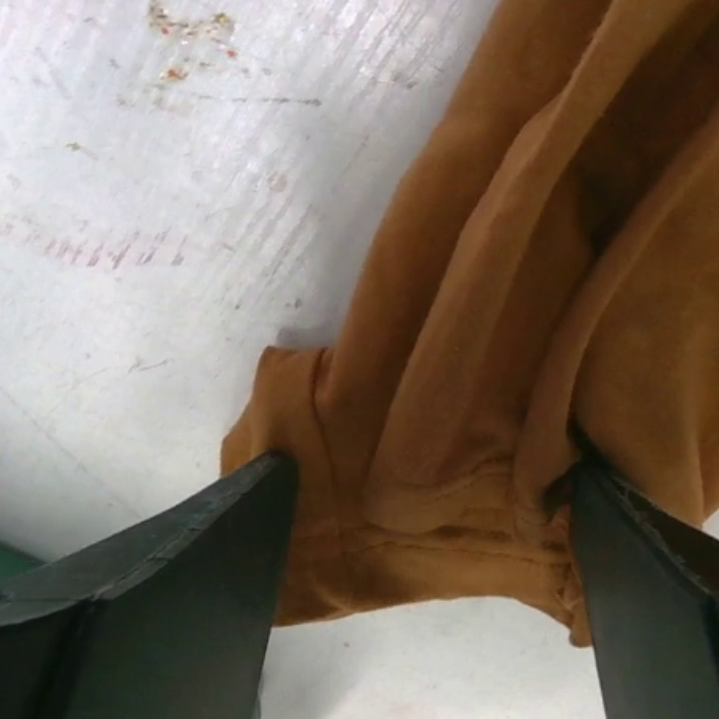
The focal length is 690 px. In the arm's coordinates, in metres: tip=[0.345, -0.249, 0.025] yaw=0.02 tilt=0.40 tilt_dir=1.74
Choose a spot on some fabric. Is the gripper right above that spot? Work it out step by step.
Fabric: at (703, 168)
Going straight down, the gripper lands at: (429, 470)
Gap right in the image ~ 0.046 m
Gap up in the image ~ 0.065 m
Image right, in the arm's axes = (cos(yaw), sin(yaw)) = (cos(0.02), sin(0.02)) = (1.000, 0.020)
Image up, in the arm's axes = (-sin(yaw), cos(yaw)) = (-0.020, 1.000)
Move = gap right * image right + gap up * image up = 0.046 * (1.000, 0.020) + 0.065 * (-0.020, 1.000) = (0.045, 0.066) m
New position = tip + move = (0.345, -0.249) + (0.045, 0.066) = (0.390, -0.183) m
Distance to move = sqrt(0.045**2 + 0.066**2) = 0.080 m
Lined up (within 0.02 m)? 0.080 >= 0.02, so no
